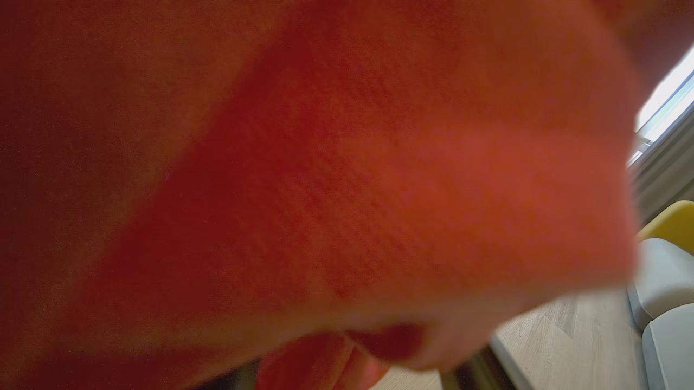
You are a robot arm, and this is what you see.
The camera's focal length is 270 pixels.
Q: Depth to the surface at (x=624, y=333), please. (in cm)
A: Maybe 114.7 centimeters.
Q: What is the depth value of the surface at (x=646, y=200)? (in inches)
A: Its depth is about 93.4 inches.
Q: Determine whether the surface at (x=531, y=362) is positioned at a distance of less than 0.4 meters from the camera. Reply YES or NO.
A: NO
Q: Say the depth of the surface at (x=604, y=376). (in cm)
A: 87.7 centimeters.
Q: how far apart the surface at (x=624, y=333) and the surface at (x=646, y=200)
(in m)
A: Straight line: 2.029 meters.
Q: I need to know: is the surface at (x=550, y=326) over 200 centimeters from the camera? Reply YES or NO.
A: NO
